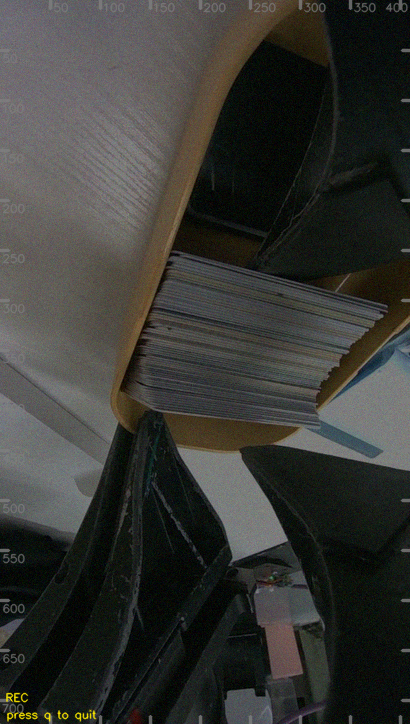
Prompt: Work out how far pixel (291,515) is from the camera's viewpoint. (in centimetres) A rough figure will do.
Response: roughly 9 cm

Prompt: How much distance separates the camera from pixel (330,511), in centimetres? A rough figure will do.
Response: roughly 8 cm

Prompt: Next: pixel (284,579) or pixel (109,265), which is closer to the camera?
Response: pixel (109,265)

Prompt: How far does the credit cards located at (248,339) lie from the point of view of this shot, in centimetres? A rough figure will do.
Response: roughly 15 cm

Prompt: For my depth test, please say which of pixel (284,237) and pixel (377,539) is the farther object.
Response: pixel (284,237)

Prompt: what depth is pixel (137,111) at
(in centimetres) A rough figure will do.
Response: roughly 13 cm

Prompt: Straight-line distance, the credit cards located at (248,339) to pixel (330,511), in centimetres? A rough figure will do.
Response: roughly 8 cm

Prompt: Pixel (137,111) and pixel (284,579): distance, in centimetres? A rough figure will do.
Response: roughly 63 cm

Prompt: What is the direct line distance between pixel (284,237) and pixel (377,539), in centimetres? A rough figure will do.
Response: roughly 7 cm

